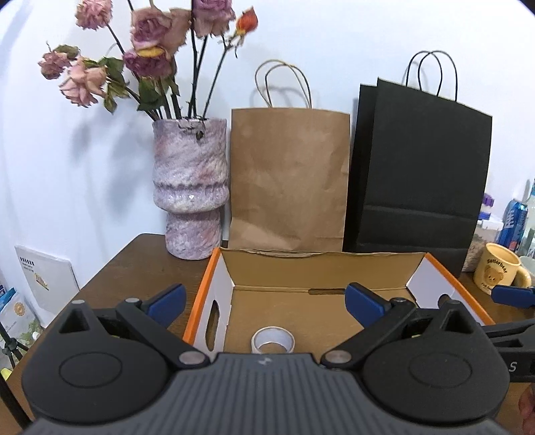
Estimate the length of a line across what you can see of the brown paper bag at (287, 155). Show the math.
True size ≈ 20.6 cm
Endpoints: (230, 154), (349, 157)
Size in pixels = sqrt((349 - 230)^2 + (157 - 154)^2) = 119 px
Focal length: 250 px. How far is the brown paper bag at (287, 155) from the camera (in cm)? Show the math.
Distance = focal length * true size / size in pixels = 250 * 20.6 / 119 = 43.3 cm
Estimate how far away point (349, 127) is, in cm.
38.8
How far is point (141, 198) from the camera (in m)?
0.519
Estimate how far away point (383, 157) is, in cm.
34.1
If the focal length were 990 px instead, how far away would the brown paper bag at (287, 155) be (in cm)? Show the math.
Distance = focal length * true size / size in pixels = 990 * 20.6 / 119 = 171.4 cm
